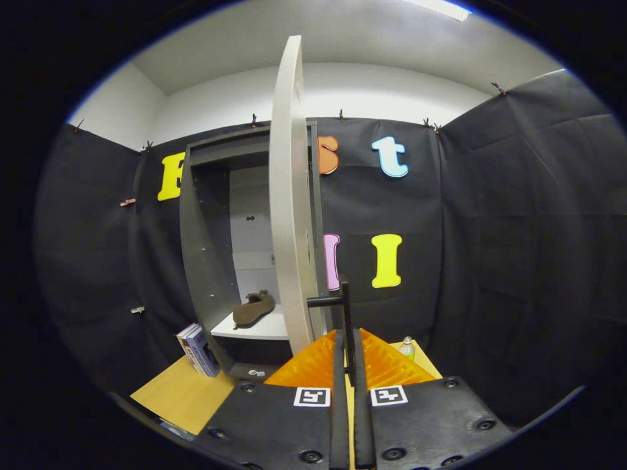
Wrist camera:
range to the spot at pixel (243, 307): 53.3 cm.
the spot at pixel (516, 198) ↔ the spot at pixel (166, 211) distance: 148.1 cm.
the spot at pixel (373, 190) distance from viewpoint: 90.4 cm.
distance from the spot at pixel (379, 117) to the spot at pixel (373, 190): 46.7 cm.
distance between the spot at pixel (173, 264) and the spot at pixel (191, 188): 60.4 cm.
